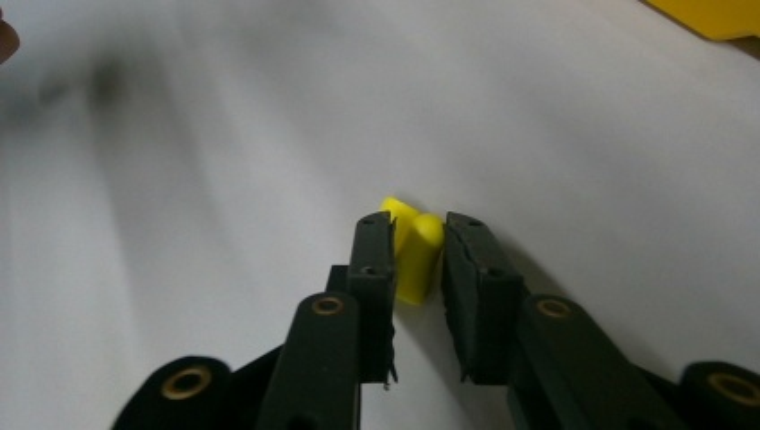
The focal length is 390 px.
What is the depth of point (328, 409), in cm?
4.5
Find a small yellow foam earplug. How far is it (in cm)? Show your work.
Position in the image: (418, 255)
Endpoints: (404, 300), (430, 214)
Span in pixels = √((430 − 404)² + (300 − 214)²) = 90 px
Real span ≈ 2.2 cm
Depth = focal length × real span / span in pixels = 390 × 2.2 / 90 = 9.5 cm
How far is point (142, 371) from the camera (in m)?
0.129
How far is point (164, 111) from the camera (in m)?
0.180
